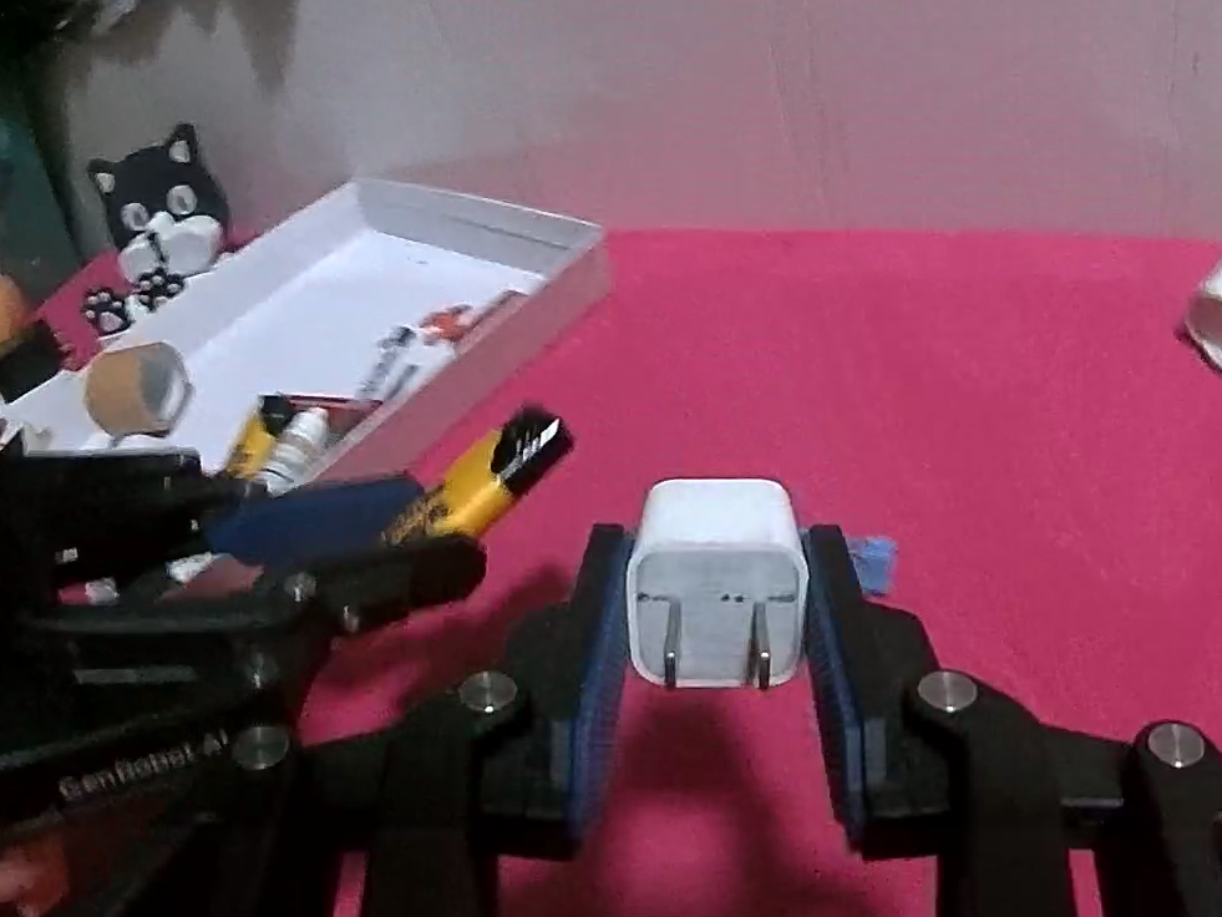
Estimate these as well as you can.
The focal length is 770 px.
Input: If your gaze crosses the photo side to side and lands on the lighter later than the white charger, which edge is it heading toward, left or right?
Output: left
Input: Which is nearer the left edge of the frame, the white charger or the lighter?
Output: the lighter
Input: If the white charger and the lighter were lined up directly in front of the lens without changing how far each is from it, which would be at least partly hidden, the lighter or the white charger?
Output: the lighter
